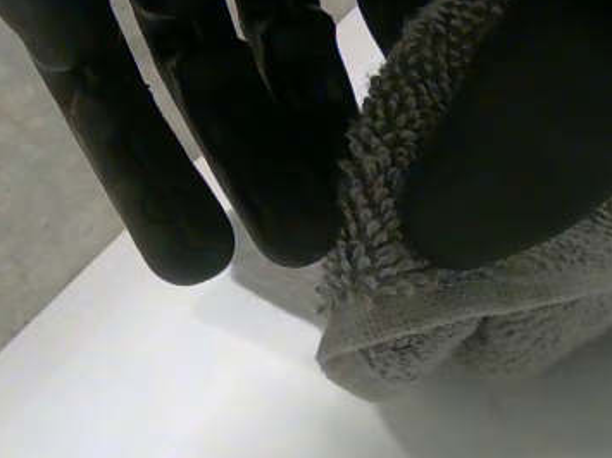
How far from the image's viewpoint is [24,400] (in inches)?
19.75

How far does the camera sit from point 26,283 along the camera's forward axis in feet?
2.057

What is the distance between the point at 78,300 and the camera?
1.941 feet

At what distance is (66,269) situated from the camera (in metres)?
0.641

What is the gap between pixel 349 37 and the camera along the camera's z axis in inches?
27.72

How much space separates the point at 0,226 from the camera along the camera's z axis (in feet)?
2.017

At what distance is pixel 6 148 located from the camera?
613 mm

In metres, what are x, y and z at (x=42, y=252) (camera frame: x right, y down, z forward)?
(-0.235, 0.022, 0.632)

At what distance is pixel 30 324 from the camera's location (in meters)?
0.616

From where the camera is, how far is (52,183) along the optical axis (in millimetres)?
634
